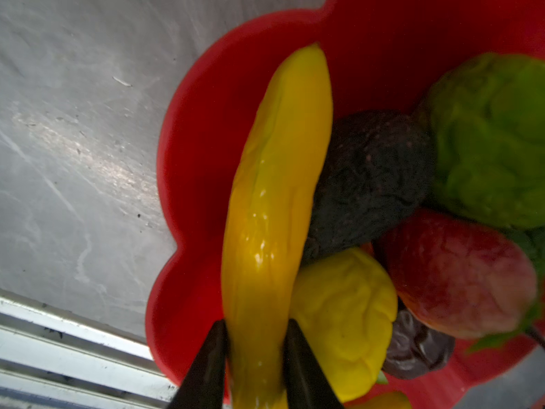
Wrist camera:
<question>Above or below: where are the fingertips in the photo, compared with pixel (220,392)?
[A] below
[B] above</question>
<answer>[B] above</answer>
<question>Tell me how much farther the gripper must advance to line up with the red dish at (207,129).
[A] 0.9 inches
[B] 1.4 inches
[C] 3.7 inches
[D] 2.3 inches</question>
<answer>[A] 0.9 inches</answer>
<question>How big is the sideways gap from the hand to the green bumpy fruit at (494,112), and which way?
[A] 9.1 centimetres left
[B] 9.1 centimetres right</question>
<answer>[B] 9.1 centimetres right</answer>
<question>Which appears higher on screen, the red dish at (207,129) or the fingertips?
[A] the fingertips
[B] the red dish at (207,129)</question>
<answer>[B] the red dish at (207,129)</answer>
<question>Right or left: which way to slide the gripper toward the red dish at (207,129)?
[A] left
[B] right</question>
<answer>[A] left</answer>
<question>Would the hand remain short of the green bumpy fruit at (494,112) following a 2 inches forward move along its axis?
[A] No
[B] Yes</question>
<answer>[A] No</answer>
